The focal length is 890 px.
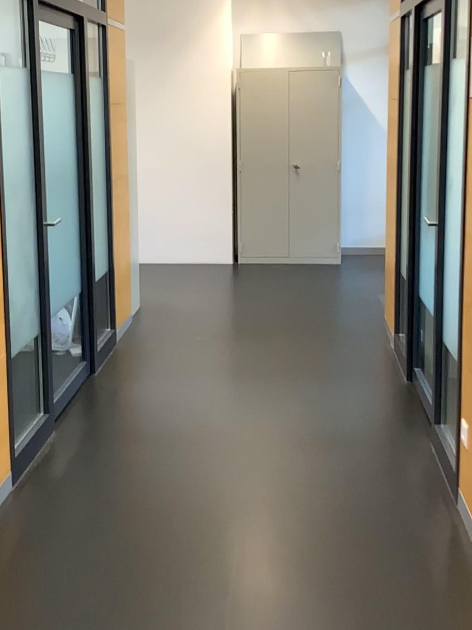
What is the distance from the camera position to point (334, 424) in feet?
14.6

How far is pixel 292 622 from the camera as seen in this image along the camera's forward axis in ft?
9.29

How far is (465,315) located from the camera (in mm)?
3328

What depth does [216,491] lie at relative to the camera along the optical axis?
12.2ft

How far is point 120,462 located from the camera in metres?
3.99

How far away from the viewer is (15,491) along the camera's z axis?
3691 millimetres

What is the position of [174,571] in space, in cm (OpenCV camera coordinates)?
(-21, 86, 311)

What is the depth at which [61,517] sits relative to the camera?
3488 mm

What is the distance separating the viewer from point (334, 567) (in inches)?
124

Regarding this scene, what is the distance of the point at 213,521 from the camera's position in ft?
11.4
